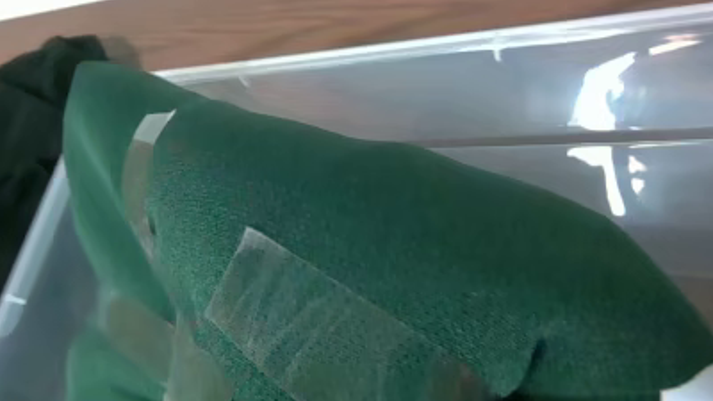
**Question:** Which of the two, the point at <651, 225> or the point at <581, 310>, is further from the camera?
**Answer:** the point at <651, 225>

**Question:** Which of the two, the point at <318, 6> or the point at <31, 310>, is further from the camera?
**Answer:** the point at <318, 6>

**Question:** Which of the two, the point at <496, 43> or the point at <350, 154>, is further from the camera?
**Answer:** the point at <496, 43>

**Question:** Give me the direct distance from the point at <278, 52> to the point at <581, 310>.
**Answer:** approximately 353 mm

**Question:** What depth does the camera see the point at <278, 52> at?
**Answer:** approximately 390 mm

**Question:** Calculate the distance from the point at <651, 225> to the point at <496, 43>.
**Answer:** approximately 123 mm

